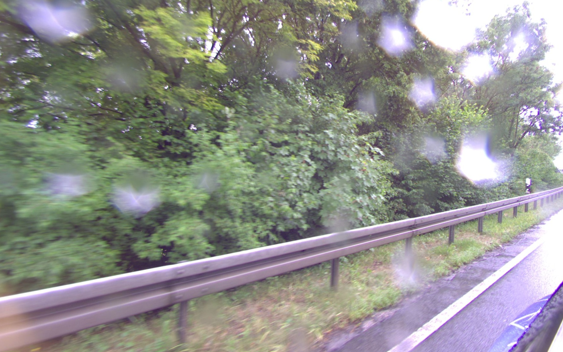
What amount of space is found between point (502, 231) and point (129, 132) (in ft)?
29.1

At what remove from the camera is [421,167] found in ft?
30.9

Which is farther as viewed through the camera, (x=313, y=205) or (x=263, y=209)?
(x=313, y=205)

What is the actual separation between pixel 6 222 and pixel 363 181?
201 inches

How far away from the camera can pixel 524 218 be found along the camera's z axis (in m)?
9.29

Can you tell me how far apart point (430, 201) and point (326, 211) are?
6022 millimetres

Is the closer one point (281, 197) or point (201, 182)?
point (201, 182)

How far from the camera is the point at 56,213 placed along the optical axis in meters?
3.05

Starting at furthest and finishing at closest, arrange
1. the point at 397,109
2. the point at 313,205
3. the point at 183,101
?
1. the point at 397,109
2. the point at 183,101
3. the point at 313,205

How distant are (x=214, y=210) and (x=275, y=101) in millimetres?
1864

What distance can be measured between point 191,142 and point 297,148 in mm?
2245

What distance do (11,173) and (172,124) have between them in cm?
447

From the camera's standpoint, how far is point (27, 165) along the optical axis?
11.3 feet

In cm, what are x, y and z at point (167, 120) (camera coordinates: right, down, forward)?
(-227, -107, 594)

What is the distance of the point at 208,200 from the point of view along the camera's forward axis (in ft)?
12.1

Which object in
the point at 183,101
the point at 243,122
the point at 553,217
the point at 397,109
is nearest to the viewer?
the point at 243,122

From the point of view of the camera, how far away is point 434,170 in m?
9.08

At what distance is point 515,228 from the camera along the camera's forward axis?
25.2 feet

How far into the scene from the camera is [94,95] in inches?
196

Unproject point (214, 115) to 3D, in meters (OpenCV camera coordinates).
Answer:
(-1.39, -1.21, 6.21)

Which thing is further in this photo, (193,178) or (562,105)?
(562,105)

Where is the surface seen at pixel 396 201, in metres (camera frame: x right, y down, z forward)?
(3.43, 0.73, 9.01)

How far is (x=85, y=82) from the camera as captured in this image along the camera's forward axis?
4671 mm
